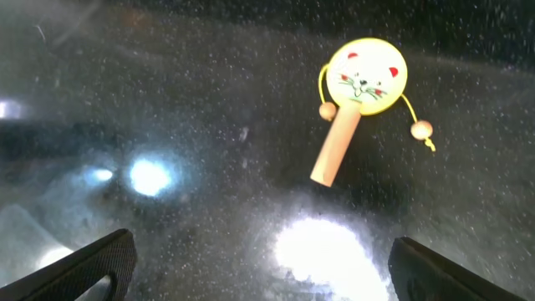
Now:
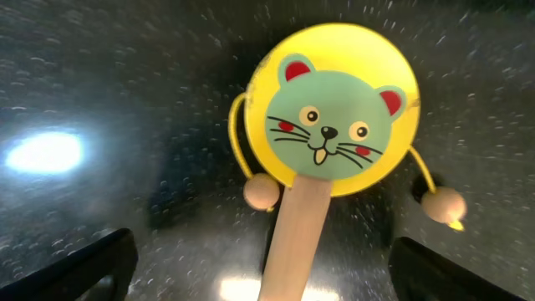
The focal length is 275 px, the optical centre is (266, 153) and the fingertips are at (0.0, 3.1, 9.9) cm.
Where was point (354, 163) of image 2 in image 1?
[373, 97]
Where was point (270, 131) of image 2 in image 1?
[337, 79]
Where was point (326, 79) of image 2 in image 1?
[365, 60]
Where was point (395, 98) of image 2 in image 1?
[396, 70]
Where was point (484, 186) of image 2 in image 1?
[449, 128]
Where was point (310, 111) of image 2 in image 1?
[356, 72]
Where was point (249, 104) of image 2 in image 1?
[329, 68]
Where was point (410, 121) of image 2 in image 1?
[402, 81]
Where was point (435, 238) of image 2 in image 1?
[421, 158]
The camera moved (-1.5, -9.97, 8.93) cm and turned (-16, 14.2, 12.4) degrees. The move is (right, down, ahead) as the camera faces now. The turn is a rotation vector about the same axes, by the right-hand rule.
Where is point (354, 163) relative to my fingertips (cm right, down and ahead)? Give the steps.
Same point in image 1: (373, 97)
Lens distortion: small
Corrected for the turn = (373, 97) rotated by (16, -14.2, -12.4) degrees = (284, 0)
Disparity in y = 0 − 163 = -163 px
Pixels from centre = 0 − 153 = -153 px
Depth = (focal length × move down − pixels from centre × move ahead) / disparity = (275 × (-9.97) − (-153) × 8.93) / (-163) = (-2741.75 − (-1366.29)) / (-163) = -1375.46 / (-163) = 8.4 cm
Right of the camera = (x − centre x) × depth / focal length = (354 − 266) × 8.4 / 275 = 2.7 cm
Down from the camera = (y − centre y) × depth / focal length = (163 − 153) × 8.4 / 275 = 0.3 cm
Offset = (right, down, depth) − fingertips = (2.7, 0.3, 8.4) − (0.0, 3.1, 9.9) = (2.7, -2.8, -1.5) cm
Between the fingers? no
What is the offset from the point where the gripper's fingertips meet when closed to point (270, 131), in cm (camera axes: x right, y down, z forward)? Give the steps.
Same point in image 1: (337, 79)
Lens distortion: small
Corrected for the turn = (337, 79) rotated by (16, -14.2, -12.4) degrees = (244, -17)
Disparity in y = -17 − 131 = -148 px
Pixels from centre = -17 − 153 = -170 px
Depth = (focal length × move down − pixels from centre × move ahead) / disparity = (275 × (-9.97) − (-170) × 8.93) / (-148) = (-2741.75 − (-1518.1)) / (-148) = -1223.65 / (-148) = 8.3 cm
Right of the camera = (x − centre x) × depth / focal length = (270 − 266) × 8.3 / 275 = 0.1 cm
Down from the camera = (y − centre y) × depth / focal length = (131 − 153) × 8.3 / 275 = -0.7 cm
Offset = (right, down, depth) − fingertips = (0.1, -0.7, 8.3) − (0.0, 3.1, 9.9) = (0.1, -3.8, -1.6) cm
Between the fingers? no
